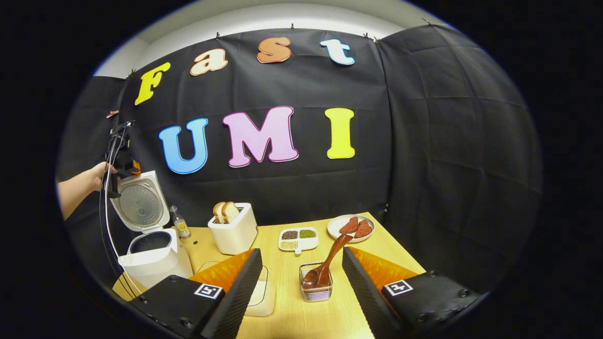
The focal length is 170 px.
Input: what depth is the plate at (x=337, y=224) at
Measure in cm. Answer in JSON.
Output: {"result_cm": 66.6}
Input: I'm wondering how far the plate at (x=337, y=224) is from point (x=370, y=64). Measure in cm. Answer in JSON.
Output: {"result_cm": 120.4}
Input: Point (x=209, y=219) and point (x=434, y=132): which of them is farther from the lens? Answer in JSON.
Output: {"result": "point (x=209, y=219)"}
Input: Can you tell how far point (x=336, y=183) is from the camera in cm? Answer in JSON.
Output: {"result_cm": 87.6}
Input: Kindly provide the distance between point (x=434, y=132) and point (x=382, y=117). Measure in cm. Answer in JSON.
Output: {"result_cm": 35.7}
Input: Distance from camera: which is greater, point (x=393, y=270) or point (x=370, y=64)? Answer in JSON.
Output: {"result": "point (x=370, y=64)"}
Input: Determine the distance from point (x=393, y=270) to point (x=209, y=219). Measure in cm. Answer in JSON.
Output: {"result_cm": 97.2}
Input: How far does the camera sit from point (x=382, y=117) in cm? Answer in JSON.
Output: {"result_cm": 89.4}
